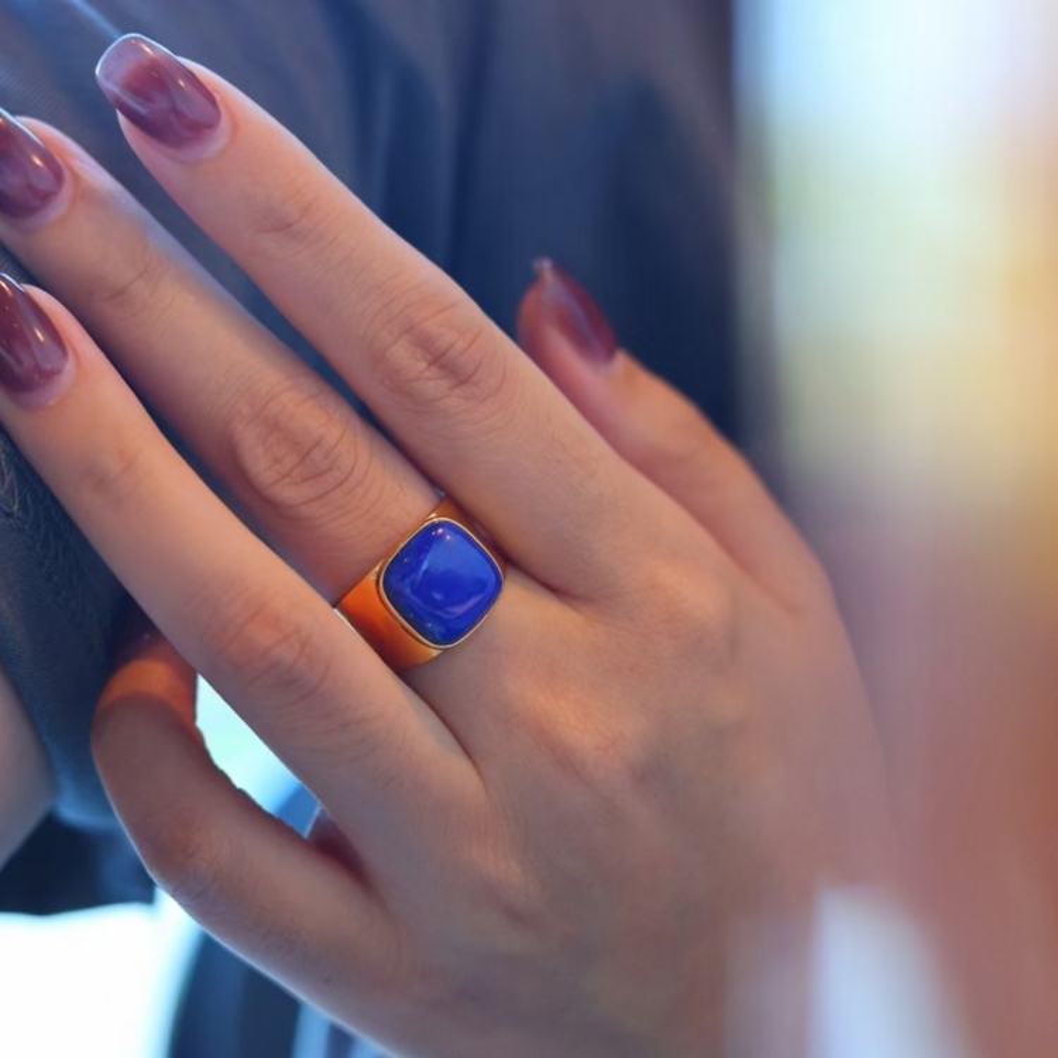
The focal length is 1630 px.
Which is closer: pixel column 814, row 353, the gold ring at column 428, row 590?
The gold ring at column 428, row 590.

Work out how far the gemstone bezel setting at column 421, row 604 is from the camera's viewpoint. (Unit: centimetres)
Approximately 19 centimetres.

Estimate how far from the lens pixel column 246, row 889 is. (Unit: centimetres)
Approximately 19 centimetres.

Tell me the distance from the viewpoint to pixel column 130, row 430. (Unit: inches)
Approximately 7 inches.

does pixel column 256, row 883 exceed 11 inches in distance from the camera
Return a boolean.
False

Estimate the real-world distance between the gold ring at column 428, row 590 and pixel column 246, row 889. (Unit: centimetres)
Approximately 4 centimetres.

